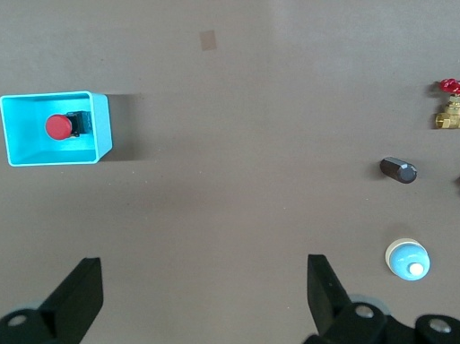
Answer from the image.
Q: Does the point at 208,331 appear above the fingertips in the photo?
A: no
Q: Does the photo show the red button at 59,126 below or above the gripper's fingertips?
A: above
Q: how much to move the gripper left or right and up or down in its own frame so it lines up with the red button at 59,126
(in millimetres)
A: 237 mm to the left, then 41 mm up
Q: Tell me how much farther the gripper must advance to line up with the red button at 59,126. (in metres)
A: 0.344 m
